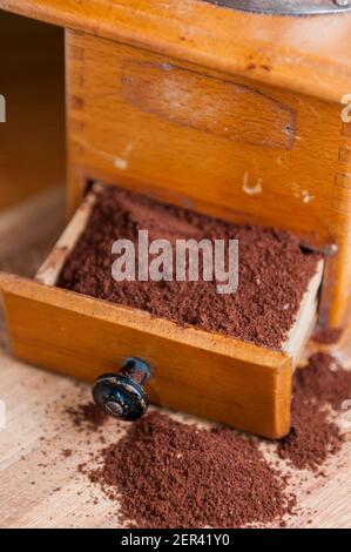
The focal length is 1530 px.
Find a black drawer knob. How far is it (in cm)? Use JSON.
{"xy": [123, 390], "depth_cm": 53.2}
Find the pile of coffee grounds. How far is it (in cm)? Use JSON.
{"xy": [194, 300], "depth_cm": 55.3}
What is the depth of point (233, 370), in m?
0.536
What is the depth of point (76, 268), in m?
0.572
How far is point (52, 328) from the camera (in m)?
0.563
